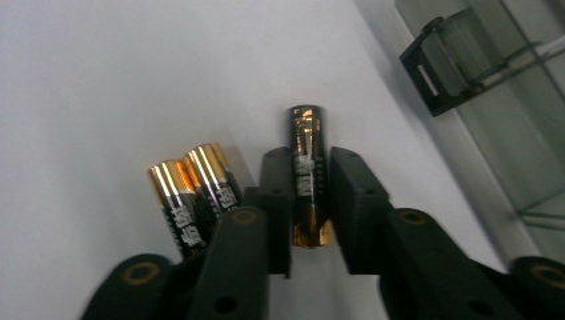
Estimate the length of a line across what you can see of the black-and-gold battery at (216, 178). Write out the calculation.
Physical size ≈ 1.4 cm
Opposite edges: (196, 187), (231, 172)
Size in pixels = √((231 - 196)² + (187 - 172)²) = 38 px
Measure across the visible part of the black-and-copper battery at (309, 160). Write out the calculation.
Physical size ≈ 4.4 cm
Opposite edges: (308, 105), (312, 247)
Size in pixels = √((312 - 308)² + (247 - 105)²) = 142 px
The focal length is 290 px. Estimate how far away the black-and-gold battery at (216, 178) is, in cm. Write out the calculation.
Depth = focal length · physical size / size in pixels = 290 · 1.4 / 38 = 10.7 cm
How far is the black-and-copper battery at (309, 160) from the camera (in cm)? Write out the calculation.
Depth = focal length · physical size / size in pixels = 290 · 4.4 / 142 = 9.0 cm
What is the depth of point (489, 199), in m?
0.108
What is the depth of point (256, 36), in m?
0.120
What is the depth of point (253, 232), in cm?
6.5
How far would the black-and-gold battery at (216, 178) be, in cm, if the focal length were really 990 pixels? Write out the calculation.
Depth = focal length · physical size / size in pixels = 990 · 1.4 / 38 = 36.5 cm
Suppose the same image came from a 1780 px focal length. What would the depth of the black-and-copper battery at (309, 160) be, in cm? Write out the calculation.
Depth = focal length · physical size / size in pixels = 1780 · 4.4 / 142 = 55.2 cm
